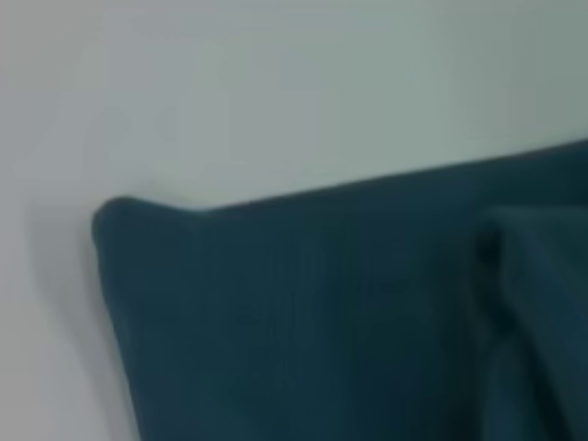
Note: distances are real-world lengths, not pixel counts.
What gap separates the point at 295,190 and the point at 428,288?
0.121ft

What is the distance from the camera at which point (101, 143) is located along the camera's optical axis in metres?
0.282

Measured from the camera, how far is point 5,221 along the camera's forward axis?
27.0cm

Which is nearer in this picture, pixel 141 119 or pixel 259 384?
pixel 259 384

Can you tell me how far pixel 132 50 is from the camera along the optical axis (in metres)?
0.296

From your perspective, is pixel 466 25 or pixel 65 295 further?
pixel 466 25

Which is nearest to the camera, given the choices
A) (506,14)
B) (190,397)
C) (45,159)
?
(190,397)

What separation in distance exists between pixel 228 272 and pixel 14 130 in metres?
0.056

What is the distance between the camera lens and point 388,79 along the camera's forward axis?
0.986 ft

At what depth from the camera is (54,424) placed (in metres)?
0.249

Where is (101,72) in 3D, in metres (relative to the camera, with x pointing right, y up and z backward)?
(-0.041, 0.032, -0.292)

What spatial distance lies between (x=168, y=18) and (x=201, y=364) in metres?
0.088

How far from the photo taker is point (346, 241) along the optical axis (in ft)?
0.885

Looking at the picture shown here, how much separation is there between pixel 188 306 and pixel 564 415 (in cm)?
7.3

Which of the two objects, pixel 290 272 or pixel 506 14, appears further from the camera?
pixel 506 14

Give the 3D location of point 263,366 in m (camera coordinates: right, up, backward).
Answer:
(-0.006, -0.027, -0.252)

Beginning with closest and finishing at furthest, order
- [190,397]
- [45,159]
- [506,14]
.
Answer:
[190,397] → [45,159] → [506,14]

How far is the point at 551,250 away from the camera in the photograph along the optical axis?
24.3 cm

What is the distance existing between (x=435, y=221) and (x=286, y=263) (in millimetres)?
33

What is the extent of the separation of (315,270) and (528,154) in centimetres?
5.8

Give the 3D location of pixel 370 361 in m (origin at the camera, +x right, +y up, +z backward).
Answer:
(0.014, -0.027, -0.254)

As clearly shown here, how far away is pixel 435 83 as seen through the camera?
0.301 metres

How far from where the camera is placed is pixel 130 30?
29.9 cm
